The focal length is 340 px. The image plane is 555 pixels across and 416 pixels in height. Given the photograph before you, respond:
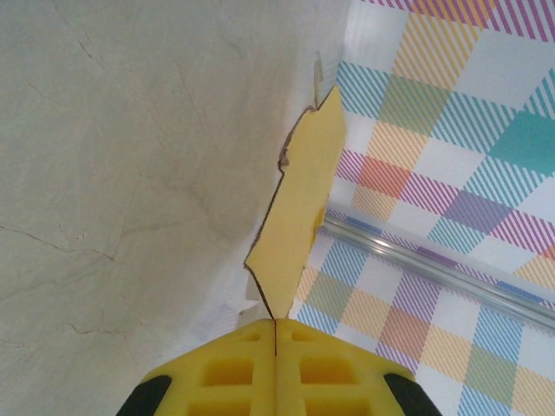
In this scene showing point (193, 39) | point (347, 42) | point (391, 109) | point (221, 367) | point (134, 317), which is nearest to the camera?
point (221, 367)

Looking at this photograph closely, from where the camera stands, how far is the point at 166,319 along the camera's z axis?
32.7 centimetres

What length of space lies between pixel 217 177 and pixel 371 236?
23.60 inches

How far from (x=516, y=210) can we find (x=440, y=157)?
16.3cm

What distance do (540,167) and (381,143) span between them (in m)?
0.233

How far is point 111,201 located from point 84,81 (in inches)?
2.79

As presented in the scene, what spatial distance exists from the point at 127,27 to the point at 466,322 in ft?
2.730

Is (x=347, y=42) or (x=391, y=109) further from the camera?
(x=391, y=109)

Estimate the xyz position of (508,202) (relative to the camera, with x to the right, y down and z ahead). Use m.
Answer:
(0.398, -0.011, 0.568)

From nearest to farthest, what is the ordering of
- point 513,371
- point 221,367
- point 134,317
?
point 221,367 < point 134,317 < point 513,371

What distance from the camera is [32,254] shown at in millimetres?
162

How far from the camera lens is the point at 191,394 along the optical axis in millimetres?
59

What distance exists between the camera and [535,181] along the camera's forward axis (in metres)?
0.515

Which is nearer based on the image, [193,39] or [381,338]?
[193,39]

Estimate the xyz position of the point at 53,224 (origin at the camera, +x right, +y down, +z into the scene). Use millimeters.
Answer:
(-108, 7, 166)

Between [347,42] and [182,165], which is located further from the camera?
[347,42]

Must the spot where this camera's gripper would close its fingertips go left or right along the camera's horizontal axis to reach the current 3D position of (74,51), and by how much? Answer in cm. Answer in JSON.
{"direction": "left", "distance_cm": 8.4}

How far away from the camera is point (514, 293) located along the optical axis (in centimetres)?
74.3

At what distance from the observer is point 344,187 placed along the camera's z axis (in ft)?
2.433

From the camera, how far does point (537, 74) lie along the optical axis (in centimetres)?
40.6

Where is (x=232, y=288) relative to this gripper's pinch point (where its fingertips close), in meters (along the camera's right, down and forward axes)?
(-0.058, 0.078, 0.394)

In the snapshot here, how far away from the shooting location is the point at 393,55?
470 millimetres

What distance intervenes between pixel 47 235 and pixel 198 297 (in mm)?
232

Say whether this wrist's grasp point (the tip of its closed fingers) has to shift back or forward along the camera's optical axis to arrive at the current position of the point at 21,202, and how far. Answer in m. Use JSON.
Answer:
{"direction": "forward", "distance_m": 0.054}

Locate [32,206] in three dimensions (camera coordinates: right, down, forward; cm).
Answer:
(-10.9, -0.1, 15.2)

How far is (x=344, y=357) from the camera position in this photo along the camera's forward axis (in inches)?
2.75

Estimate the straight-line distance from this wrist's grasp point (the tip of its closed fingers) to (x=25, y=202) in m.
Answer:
0.129
